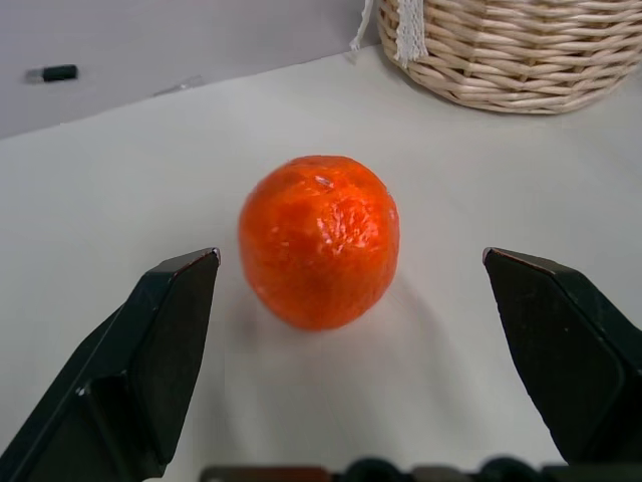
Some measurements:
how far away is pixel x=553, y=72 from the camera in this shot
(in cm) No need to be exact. roughly 25 cm
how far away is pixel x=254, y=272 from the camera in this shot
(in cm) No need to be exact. roughly 15 cm
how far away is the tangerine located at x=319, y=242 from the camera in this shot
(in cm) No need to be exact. roughly 14 cm
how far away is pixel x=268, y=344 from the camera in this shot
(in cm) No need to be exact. roughly 18 cm
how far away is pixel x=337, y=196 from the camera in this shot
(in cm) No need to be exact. roughly 14 cm
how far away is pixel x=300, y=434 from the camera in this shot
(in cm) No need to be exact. roughly 15 cm
